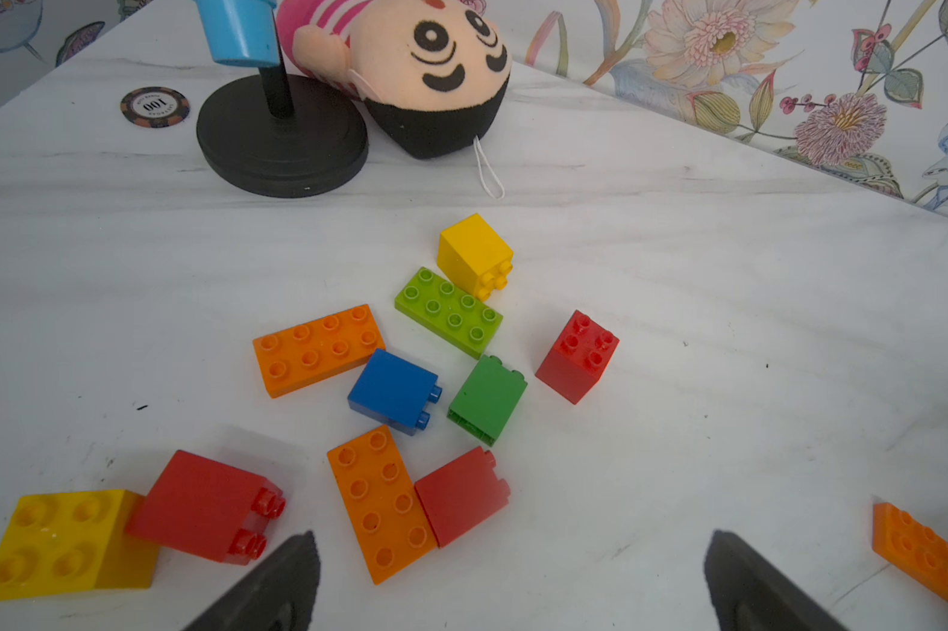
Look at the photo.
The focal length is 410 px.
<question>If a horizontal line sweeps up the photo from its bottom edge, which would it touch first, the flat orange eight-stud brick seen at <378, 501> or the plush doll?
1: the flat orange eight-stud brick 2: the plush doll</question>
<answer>1</answer>
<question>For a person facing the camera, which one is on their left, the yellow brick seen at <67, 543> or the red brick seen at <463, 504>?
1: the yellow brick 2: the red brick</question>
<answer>2</answer>
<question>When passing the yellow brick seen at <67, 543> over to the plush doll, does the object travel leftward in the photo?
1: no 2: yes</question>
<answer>1</answer>
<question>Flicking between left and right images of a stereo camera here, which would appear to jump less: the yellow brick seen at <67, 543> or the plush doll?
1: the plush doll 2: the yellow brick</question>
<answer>1</answer>
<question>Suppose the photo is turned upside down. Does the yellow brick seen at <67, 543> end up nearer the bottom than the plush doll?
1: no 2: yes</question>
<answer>1</answer>
